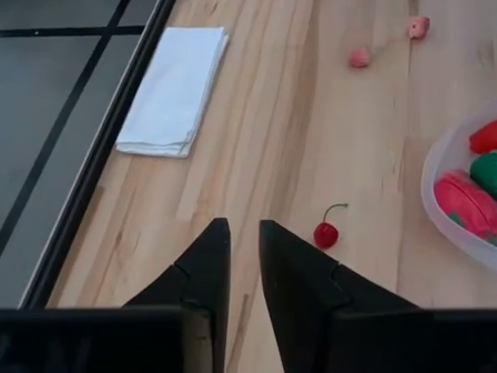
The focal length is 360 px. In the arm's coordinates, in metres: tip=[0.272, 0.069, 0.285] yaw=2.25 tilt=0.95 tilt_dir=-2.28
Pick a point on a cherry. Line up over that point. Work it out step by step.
Cherry: at (326, 234)
Going straight down, the gripper lands at: (300, 356)
Error right in the picture: about 0.045 m
Error up in the picture: about 0.114 m
Picture right, in the arm's axes = (cos(yaw), sin(yaw)) = (cos(2.25), sin(2.25)) = (-0.628, 0.778)
Picture up, in the arm's axes = (-sin(yaw), cos(yaw)) = (-0.778, -0.628)
Move = error right * picture right + error up * picture up = 0.045 * (-0.628, 0.778) + 0.114 * (-0.778, -0.628) = (-0.117, -0.037) m
Goal = tip + move = (0.272, 0.069) + (-0.117, -0.037) = (0.155, 0.032) m
Length of the move = sqrt((-0.117)^2 + (-0.037)^2) = 0.123 m
Lined up before moving (within 0.02 m)? 0.123 >= 0.02, so no
